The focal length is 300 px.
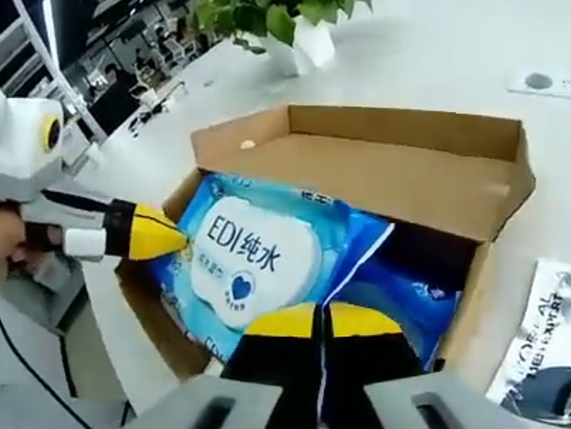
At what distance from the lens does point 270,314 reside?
4.12 inches

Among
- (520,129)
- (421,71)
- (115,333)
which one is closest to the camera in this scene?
(520,129)

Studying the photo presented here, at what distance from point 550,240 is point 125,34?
274.51 inches

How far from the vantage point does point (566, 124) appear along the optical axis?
20.7 centimetres

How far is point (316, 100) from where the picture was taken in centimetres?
48.6

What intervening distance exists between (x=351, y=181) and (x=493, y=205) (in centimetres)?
10.7

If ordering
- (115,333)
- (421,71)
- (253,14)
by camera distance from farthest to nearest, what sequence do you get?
(253,14), (421,71), (115,333)

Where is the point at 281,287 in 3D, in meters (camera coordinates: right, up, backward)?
(-0.002, -0.037, -0.149)

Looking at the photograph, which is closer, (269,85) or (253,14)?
(253,14)

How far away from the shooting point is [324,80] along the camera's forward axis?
524mm

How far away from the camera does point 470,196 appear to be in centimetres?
16.8

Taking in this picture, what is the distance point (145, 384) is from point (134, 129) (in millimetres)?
1050

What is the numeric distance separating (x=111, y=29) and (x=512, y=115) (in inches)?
273.75

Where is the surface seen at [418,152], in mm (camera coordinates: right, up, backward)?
(128, 58, -265)

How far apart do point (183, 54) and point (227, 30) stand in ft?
17.592

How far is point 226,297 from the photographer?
16.7 centimetres

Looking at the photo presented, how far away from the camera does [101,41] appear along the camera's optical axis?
15.252 feet

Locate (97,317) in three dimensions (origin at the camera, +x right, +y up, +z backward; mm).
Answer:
(-308, -177, -399)

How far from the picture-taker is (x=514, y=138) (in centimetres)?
20.1

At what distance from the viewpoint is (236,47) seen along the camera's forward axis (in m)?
1.186

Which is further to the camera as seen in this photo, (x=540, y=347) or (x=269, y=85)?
(x=269, y=85)

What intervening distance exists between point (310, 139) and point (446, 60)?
0.274 metres
